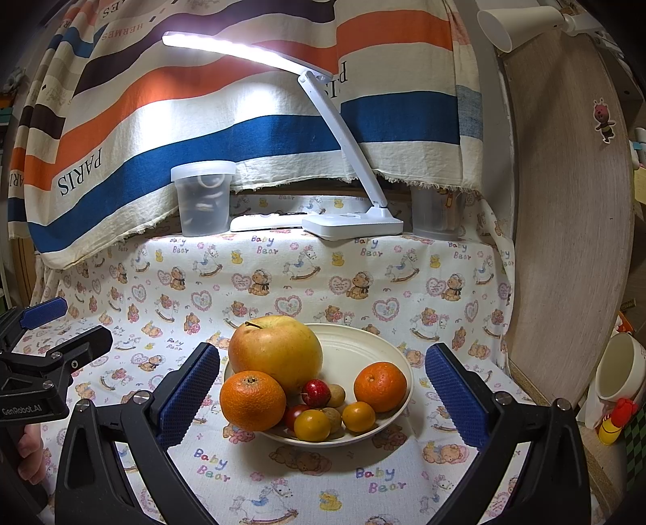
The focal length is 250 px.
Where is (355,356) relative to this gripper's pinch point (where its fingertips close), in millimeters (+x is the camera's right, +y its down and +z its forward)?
(39, 67, 161)

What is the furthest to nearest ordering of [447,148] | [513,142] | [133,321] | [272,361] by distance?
[133,321] > [513,142] > [447,148] > [272,361]

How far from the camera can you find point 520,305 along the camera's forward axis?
0.267 metres

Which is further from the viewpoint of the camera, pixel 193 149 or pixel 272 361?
pixel 193 149

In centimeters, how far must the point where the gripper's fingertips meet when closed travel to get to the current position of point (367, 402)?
10.8

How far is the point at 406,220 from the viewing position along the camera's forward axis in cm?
36.8

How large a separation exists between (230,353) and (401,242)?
240 millimetres

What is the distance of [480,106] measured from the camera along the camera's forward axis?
18.9 cm

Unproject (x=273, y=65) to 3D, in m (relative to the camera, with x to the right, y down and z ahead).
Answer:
(-0.064, -0.264, 0.230)

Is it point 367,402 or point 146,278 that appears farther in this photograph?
point 146,278

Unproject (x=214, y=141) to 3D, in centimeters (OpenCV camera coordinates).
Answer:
(-18.4, -22.3, 35.1)

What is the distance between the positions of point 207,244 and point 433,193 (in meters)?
0.317

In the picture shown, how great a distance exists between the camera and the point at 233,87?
294 millimetres

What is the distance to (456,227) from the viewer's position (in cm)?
31.3

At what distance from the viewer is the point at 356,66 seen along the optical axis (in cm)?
24.2

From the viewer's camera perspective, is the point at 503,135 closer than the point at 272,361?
No

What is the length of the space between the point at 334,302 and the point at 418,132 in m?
0.241

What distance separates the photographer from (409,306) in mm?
320

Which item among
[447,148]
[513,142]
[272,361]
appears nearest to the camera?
[272,361]

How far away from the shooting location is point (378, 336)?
0.327m

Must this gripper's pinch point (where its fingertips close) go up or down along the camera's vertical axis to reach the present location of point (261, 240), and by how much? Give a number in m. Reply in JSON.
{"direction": "up", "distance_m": 0.077}

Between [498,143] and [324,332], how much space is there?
404mm

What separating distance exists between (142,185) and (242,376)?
1.018 ft

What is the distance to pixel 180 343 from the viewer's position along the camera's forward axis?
30.8cm

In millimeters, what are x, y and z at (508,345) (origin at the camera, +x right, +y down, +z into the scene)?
(277, 109, 284)

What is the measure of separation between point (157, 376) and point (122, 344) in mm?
118

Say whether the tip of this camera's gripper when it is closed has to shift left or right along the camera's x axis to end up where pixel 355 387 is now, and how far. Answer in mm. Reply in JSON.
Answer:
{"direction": "right", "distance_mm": 29}
